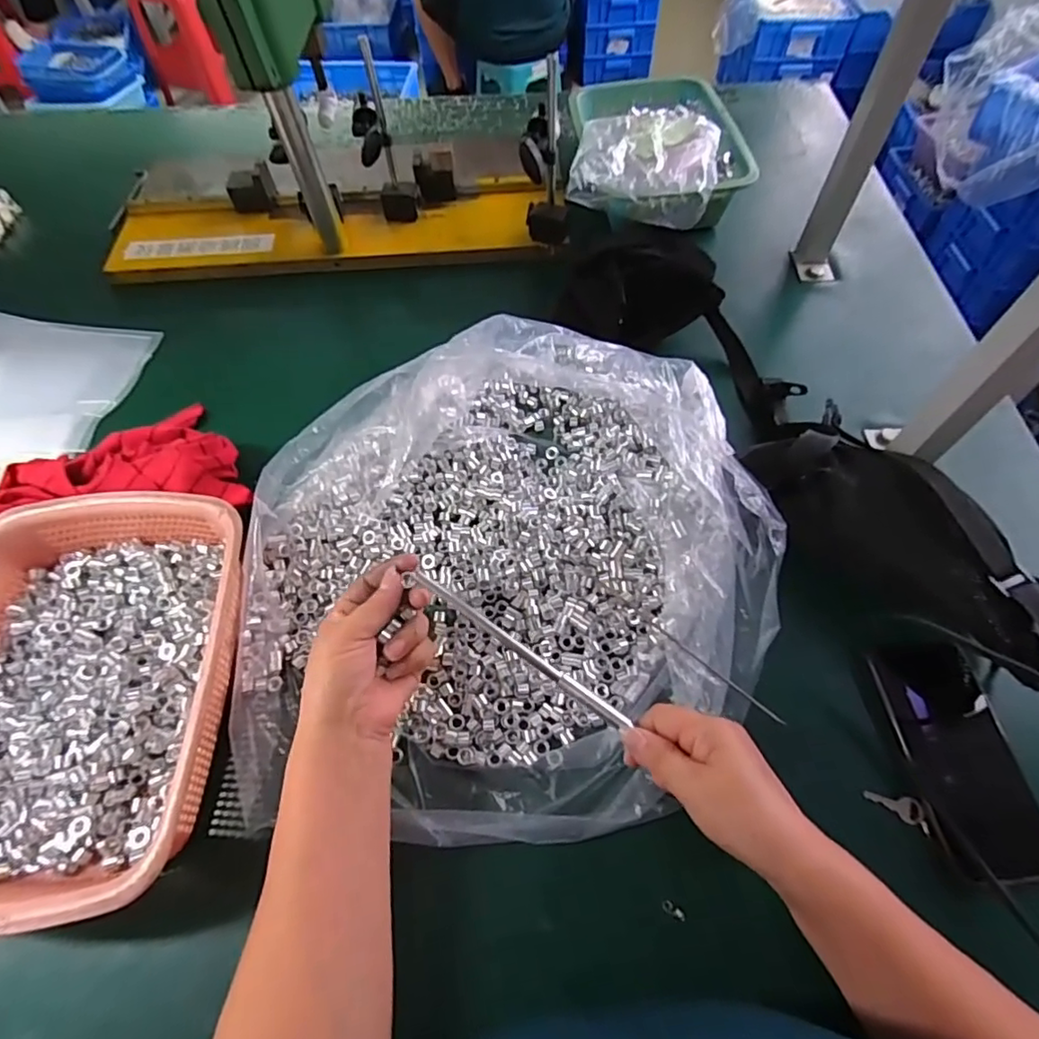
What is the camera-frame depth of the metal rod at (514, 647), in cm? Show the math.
Edges: (412, 574), (629, 728)
Actual size across the view ≈ 18.7 cm
Size in the image = √((629 - 412)² + (728 - 574)²) = 266 px
Focal length ≈ 570 px
Depth = focal length · actual size / size in the image = 570 · 18.7 / 266 = 40.1 cm
